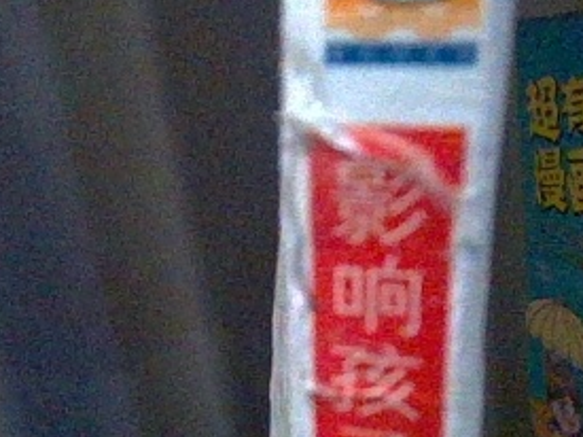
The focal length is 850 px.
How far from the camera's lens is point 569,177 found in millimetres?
366

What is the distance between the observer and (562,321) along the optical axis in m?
0.391

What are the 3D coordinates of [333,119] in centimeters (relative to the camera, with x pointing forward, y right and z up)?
(4.6, 0.2, 0.5)

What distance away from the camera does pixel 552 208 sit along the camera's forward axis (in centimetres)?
38.6

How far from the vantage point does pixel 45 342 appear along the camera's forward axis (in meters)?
0.534

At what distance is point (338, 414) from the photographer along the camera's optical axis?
55 mm

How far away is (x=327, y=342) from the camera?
53 millimetres

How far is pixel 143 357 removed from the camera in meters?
0.552

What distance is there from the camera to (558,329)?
1.304 feet

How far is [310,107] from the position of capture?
1.81 inches
